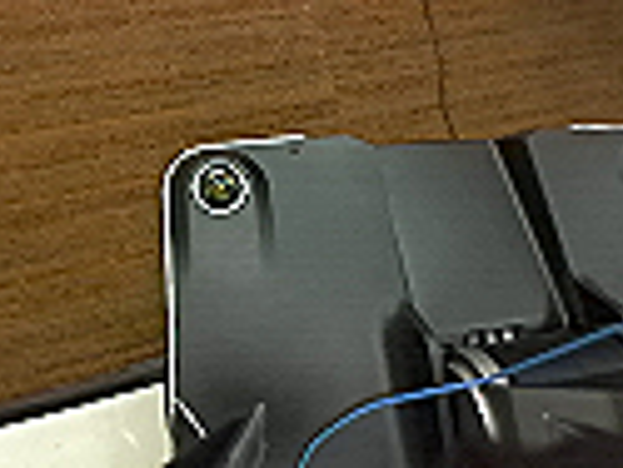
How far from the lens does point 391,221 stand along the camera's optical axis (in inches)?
18.70

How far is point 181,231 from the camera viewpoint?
17.49 inches

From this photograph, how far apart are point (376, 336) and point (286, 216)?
0.488 ft

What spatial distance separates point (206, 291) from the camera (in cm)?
43.0

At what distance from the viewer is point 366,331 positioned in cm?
43.1

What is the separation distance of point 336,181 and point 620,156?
0.37 meters

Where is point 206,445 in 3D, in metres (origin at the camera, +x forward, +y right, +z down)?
(0.104, -0.024, 0.049)

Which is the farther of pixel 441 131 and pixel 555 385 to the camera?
pixel 441 131

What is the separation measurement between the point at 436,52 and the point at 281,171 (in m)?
0.39

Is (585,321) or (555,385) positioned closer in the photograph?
(555,385)

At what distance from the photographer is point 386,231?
1.544 feet

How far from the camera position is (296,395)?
0.41 m

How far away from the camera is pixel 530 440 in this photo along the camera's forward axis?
0.31m

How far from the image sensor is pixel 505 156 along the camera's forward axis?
1.882 ft

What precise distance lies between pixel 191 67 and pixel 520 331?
54.2 centimetres

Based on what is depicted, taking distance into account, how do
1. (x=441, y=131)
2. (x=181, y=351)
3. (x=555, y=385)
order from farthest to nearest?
1. (x=441, y=131)
2. (x=181, y=351)
3. (x=555, y=385)

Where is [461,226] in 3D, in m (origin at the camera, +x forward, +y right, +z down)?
(0.523, 0.175, -0.009)

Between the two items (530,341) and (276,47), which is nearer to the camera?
(530,341)

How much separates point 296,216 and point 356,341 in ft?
0.45

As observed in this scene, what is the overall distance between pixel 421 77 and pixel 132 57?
1.378 ft

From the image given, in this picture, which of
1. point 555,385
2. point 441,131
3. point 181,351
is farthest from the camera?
point 441,131

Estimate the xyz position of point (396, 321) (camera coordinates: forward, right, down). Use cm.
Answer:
(43.7, 8.3, 8.5)

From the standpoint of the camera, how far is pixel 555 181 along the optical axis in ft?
1.73
